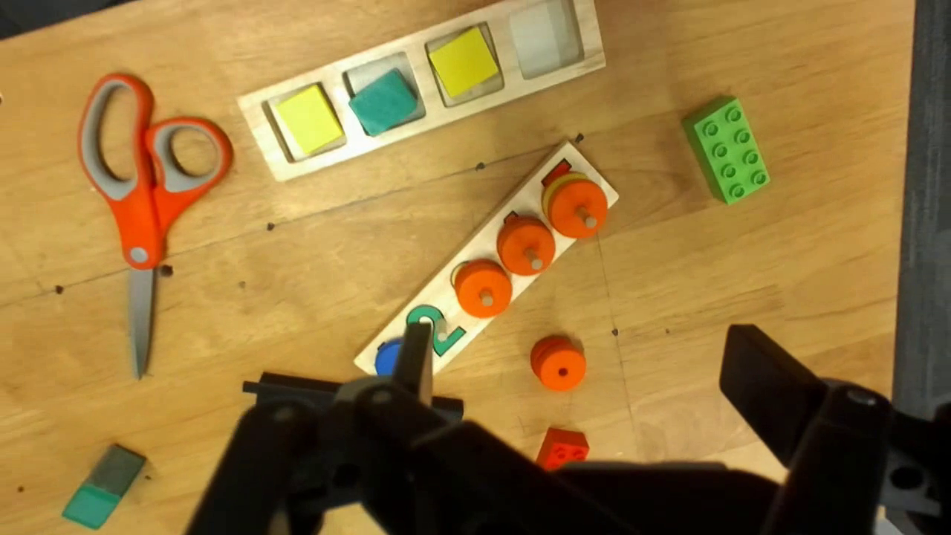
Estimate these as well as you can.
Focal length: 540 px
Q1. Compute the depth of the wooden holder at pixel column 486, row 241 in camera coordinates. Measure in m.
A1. 0.367 m

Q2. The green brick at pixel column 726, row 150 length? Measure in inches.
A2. 2.6 in

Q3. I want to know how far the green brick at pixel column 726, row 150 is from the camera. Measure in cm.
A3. 35.1 cm

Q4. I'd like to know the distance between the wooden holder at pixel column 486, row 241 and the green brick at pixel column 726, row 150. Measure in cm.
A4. 16.6 cm

